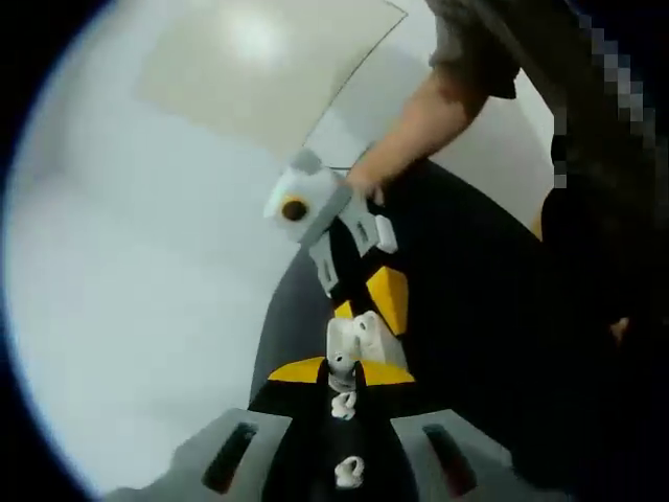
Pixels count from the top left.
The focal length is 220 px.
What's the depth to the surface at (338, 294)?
0.195 metres
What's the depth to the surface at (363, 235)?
0.186 metres
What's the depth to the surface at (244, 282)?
0.803 metres
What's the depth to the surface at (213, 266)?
0.744 metres
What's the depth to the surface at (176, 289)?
0.606 metres
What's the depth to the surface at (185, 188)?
0.565 metres
